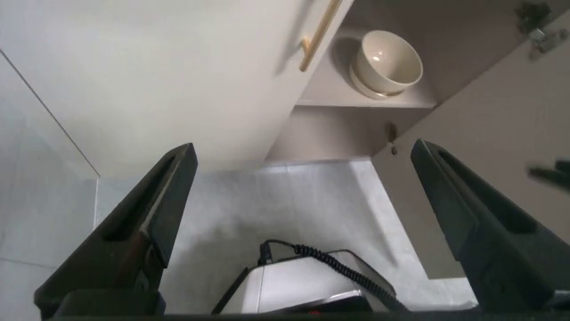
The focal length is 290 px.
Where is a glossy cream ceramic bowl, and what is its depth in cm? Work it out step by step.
Position in the image: (388, 66)
Edge pixels: (359, 50), (419, 80)
Size in the image = sqrt((419 - 359)^2 + (80 - 50)^2) = 67 px
Physical size ≈ 13.8 cm
Depth = focal length * physical size / size in the image = 290 * 13.8 / 67 = 59.7 cm
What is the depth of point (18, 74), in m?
0.349
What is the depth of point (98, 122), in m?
0.468
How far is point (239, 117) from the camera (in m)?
0.539
